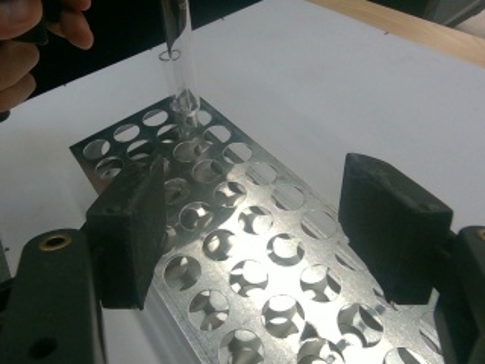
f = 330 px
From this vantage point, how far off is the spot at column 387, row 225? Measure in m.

Approximately 0.08 m.

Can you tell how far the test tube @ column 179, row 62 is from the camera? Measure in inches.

Approximately 8 in.

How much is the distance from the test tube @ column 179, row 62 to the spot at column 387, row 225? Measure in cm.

Approximately 16 cm.

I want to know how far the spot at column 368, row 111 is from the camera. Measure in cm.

Approximately 34 cm.

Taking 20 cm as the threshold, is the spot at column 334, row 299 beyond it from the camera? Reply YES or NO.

NO.

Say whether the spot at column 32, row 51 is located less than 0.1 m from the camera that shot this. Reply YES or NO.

NO.

